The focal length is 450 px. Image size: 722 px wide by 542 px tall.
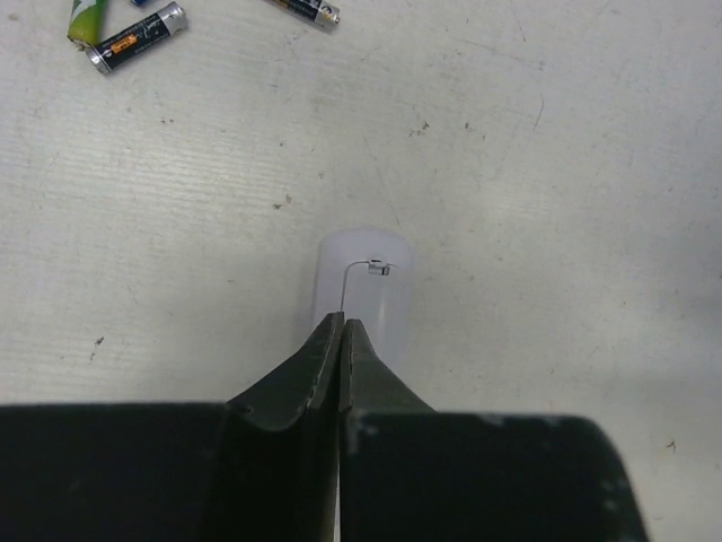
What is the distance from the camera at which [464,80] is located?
228 mm

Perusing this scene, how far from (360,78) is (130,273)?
0.458ft

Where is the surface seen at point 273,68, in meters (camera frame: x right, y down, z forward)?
(-0.039, -0.095, 0.202)

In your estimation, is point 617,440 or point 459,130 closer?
point 459,130

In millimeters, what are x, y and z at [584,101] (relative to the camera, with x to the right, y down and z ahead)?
(128, -99, 248)

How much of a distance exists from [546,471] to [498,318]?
223 mm

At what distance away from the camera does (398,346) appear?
0.750 ft

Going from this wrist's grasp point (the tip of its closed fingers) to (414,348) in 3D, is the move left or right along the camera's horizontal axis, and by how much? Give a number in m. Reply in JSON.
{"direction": "right", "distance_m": 0.034}

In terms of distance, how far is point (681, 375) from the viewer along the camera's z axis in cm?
28.5

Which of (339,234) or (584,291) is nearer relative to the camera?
(339,234)

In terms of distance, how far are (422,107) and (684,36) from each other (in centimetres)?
17.8

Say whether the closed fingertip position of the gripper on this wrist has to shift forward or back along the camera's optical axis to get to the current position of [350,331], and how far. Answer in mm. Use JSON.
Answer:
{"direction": "back", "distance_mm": 23}

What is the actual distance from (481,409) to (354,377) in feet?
0.582

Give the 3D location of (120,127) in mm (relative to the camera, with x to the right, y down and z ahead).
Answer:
(-102, -63, 187)

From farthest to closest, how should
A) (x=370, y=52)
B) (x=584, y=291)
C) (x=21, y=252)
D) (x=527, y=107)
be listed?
(x=584, y=291) → (x=527, y=107) → (x=370, y=52) → (x=21, y=252)

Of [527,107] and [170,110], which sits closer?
[170,110]

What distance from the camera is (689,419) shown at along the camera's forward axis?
0.290 m

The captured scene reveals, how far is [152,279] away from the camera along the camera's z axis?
19.6 centimetres

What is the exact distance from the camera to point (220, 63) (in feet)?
0.642

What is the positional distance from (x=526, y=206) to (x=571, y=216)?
31 mm

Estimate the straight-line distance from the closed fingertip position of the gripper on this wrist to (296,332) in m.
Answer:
0.071

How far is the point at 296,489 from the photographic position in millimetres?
59

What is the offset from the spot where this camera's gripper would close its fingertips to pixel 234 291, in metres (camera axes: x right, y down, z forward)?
(-0.053, -0.010, 0.056)

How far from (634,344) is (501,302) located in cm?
10.1

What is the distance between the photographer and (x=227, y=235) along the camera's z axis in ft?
0.665

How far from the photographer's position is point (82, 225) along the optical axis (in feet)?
0.612

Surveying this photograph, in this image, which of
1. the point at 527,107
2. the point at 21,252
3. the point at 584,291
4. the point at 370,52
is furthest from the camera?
the point at 584,291
